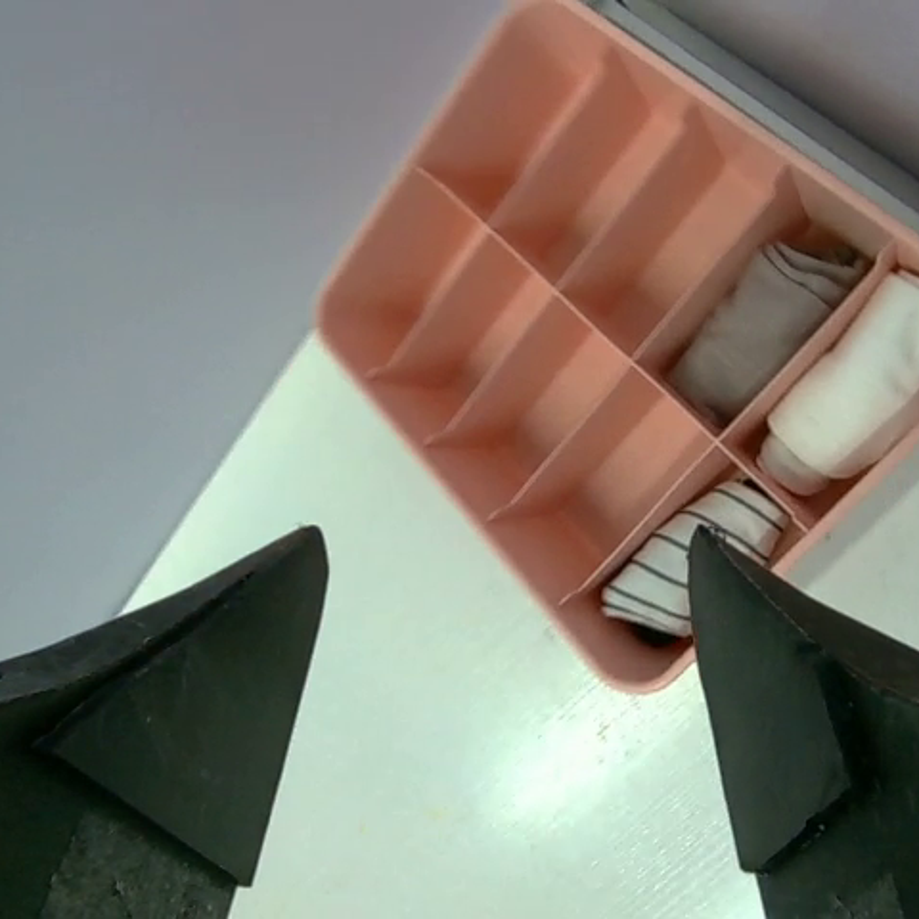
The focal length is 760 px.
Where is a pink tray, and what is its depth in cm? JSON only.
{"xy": [584, 200], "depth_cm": 45.8}
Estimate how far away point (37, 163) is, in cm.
36.6
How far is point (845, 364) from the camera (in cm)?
34.1
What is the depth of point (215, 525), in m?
0.621
